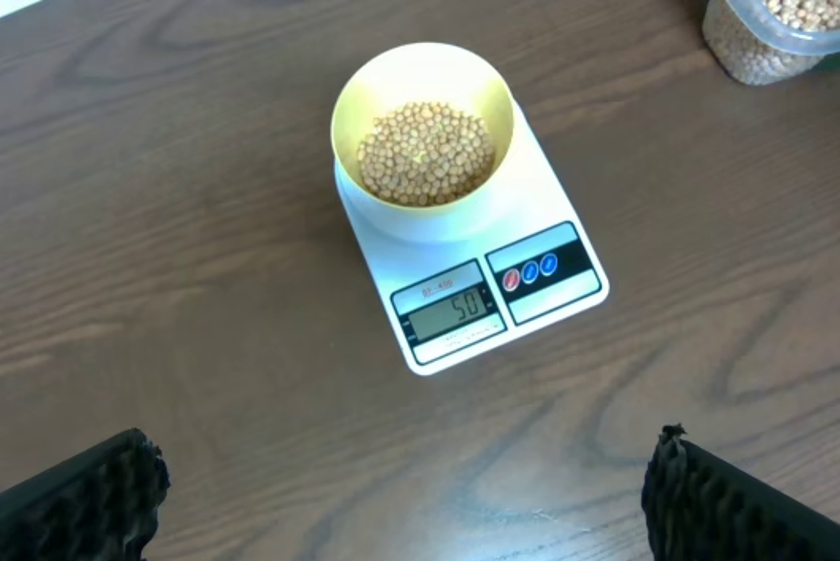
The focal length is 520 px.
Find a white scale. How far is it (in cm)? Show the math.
Location: (477, 288)
Opposite edges: (370, 273), (566, 194)
Size in pixels = sqrt((566 - 370)^2 + (273 - 194)^2) = 211 px
Actual size: about 15.2 cm
Depth = focal length * actual size / size in pixels = 520 * 15.2 / 211 = 37.5 cm
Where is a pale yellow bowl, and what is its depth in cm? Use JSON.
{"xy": [421, 72], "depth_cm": 35.6}
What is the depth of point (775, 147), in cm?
39.1
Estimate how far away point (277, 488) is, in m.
0.358
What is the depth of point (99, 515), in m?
0.078
